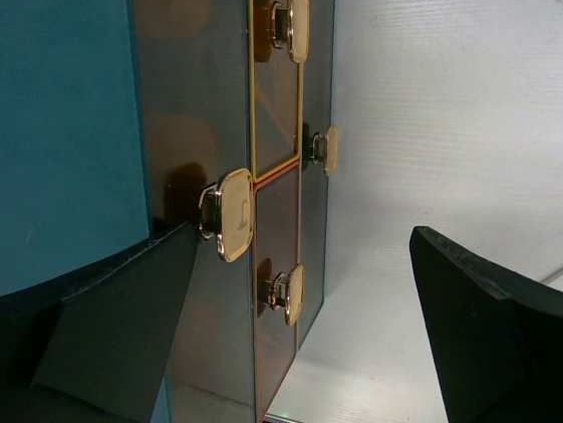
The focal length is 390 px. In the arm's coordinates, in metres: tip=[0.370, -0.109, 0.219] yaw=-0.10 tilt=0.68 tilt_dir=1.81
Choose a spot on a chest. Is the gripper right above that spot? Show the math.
Chest: at (70, 91)
Where the gripper would land: (373, 152)
Offset right in the image ≈ -0.075 m
Offset up in the image ≈ 0.052 m
Image right, in the arm's axes = (cos(yaw), sin(yaw)) = (cos(-0.10), sin(-0.10)) = (0.995, -0.100)
Image up, in the arm's axes = (-sin(yaw), cos(yaw)) = (0.100, 0.995)
Move = offset right × image right + offset up × image up = -0.075 × (0.995, -0.100) + 0.052 × (0.100, 0.995) = (-0.069, 0.059) m
Goal = tip + move = (0.370, -0.109) + (-0.069, 0.059) = (0.301, -0.050) m
Distance to move = √((-0.069)² + 0.059²) = 0.091 m
Lined up (within 0.02 m)? 0.091 ≥ 0.02, so no
